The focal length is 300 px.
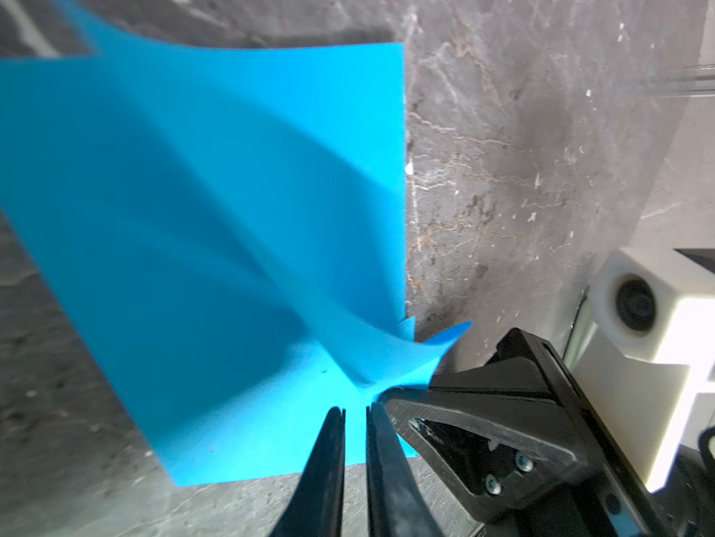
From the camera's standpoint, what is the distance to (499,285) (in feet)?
0.678

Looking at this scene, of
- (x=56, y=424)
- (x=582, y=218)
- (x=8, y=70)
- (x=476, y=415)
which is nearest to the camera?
(x=8, y=70)

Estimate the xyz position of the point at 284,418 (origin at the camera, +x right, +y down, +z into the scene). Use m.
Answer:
(-0.026, 0.050, 0.110)

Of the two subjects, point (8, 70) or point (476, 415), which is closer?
point (8, 70)

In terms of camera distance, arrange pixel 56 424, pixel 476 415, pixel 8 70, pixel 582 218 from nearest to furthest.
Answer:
pixel 8 70 < pixel 56 424 < pixel 476 415 < pixel 582 218

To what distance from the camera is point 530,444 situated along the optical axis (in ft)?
0.406

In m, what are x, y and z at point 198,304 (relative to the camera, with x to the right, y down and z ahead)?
(-0.041, 0.008, 0.077)

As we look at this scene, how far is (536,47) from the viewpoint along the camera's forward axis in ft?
0.471

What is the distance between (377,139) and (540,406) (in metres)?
0.127

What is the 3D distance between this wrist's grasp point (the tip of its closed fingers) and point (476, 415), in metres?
0.061

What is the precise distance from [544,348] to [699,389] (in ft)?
0.238

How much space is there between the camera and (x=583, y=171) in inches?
9.79

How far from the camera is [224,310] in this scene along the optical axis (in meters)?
0.082

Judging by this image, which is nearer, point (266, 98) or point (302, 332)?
point (266, 98)

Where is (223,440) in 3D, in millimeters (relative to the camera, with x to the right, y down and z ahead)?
(-43, 50, 97)

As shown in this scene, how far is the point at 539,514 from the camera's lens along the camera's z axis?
140 millimetres

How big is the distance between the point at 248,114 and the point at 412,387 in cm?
11.9

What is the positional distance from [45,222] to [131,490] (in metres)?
0.070

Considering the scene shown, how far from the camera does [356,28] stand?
8.1 centimetres

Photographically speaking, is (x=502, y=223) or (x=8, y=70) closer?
(x=8, y=70)

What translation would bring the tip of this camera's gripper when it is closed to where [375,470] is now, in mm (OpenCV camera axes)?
(6, -1, -21)

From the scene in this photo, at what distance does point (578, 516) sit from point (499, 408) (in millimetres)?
50

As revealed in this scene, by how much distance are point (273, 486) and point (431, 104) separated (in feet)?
0.492

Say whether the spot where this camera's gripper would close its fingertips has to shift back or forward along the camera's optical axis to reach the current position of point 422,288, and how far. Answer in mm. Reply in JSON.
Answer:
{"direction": "forward", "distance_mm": 48}

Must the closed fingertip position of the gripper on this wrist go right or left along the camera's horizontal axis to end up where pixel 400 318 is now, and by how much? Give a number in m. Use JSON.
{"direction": "right", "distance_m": 0.020}

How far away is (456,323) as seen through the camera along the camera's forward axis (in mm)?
181

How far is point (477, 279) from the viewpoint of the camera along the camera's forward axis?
0.596ft
